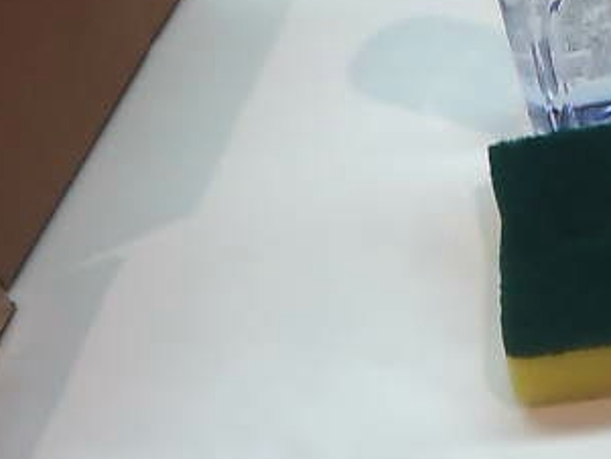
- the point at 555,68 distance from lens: 348 mm
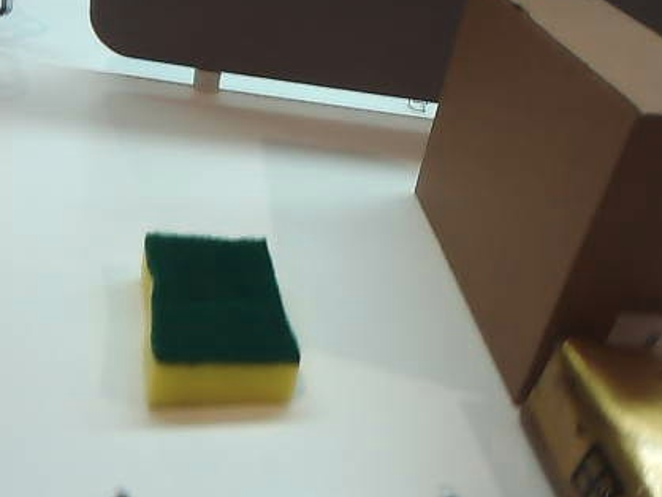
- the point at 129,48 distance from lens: 620 mm
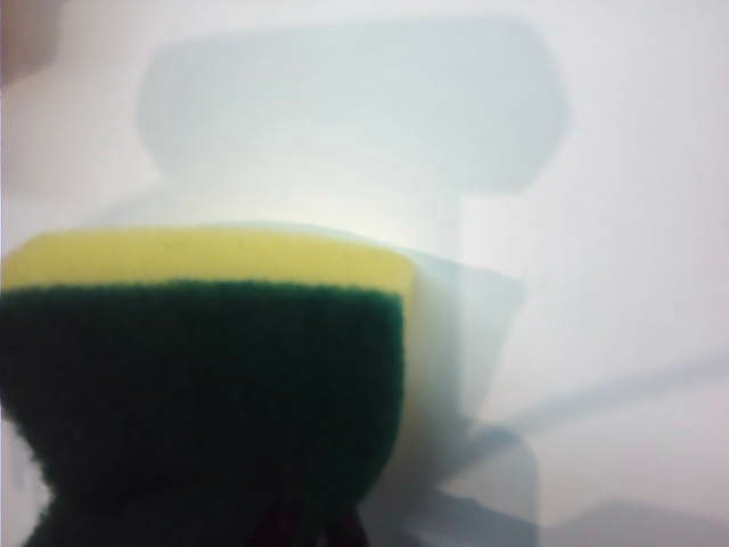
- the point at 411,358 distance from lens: 95 mm
